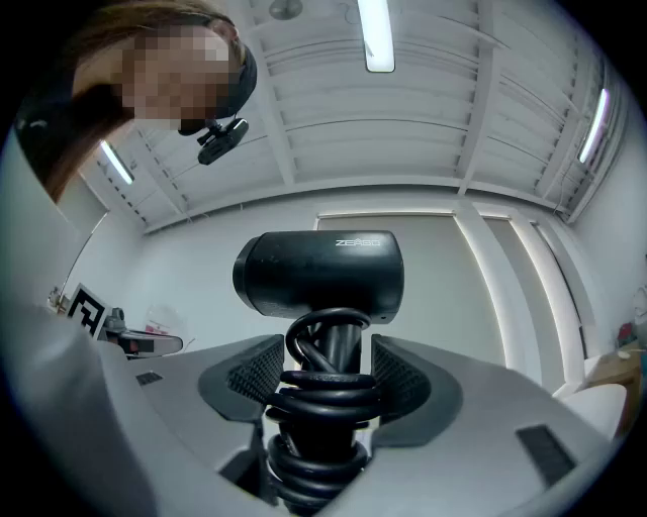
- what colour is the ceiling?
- the ceiling is white.
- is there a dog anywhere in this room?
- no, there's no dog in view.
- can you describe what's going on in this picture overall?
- a fisheye view looks up past a gripper's jaws at a dark appliance with a cord coiled around its handle. a person with a blurred face and something strapped on their head leans in at the upper left. behind them is a bright room with pale walls, covered windows and strip lights overhead.
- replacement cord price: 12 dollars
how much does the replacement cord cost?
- the replacement cord costs 12 dollars.
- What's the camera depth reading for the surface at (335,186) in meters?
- approx. 1.57 meters
